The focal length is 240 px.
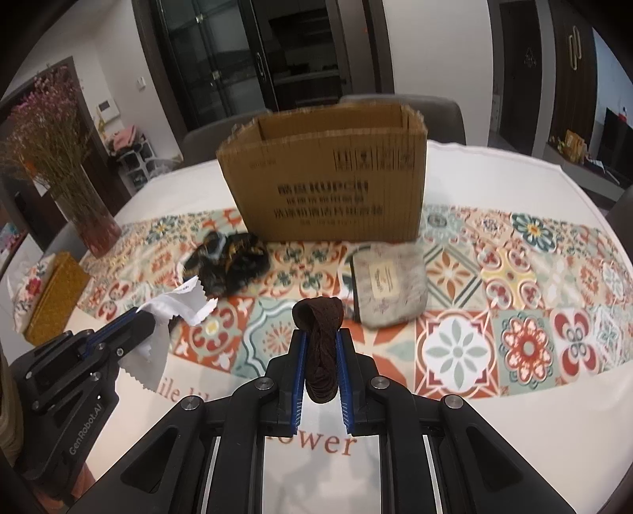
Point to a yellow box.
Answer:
(55, 301)

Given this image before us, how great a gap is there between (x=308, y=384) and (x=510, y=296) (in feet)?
0.851

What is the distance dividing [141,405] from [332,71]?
135.73 inches

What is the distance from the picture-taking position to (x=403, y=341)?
22.4 cm

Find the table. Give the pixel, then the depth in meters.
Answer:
(455, 178), 0.396 meters

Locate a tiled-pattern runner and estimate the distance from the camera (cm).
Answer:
(514, 285), 23.2 cm

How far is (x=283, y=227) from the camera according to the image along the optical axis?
319mm

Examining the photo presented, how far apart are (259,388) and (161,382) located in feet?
0.819

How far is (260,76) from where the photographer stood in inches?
43.74

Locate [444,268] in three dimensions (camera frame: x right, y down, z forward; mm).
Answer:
(151, -5, 270)

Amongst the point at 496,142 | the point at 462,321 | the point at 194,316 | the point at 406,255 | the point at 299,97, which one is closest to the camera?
the point at 194,316

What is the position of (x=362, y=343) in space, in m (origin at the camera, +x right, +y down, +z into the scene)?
(0.042, 0.070, 0.231)

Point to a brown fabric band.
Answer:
[318,316]

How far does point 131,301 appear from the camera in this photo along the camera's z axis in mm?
328

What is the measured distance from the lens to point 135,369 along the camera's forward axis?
0.132m

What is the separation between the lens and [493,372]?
17.9 centimetres

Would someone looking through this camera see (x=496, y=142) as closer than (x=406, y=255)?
No

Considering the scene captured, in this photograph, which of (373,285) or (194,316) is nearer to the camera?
(194,316)

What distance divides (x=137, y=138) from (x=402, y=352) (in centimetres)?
222.3

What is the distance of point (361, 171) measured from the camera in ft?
0.768

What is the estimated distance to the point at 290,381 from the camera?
0.082 m
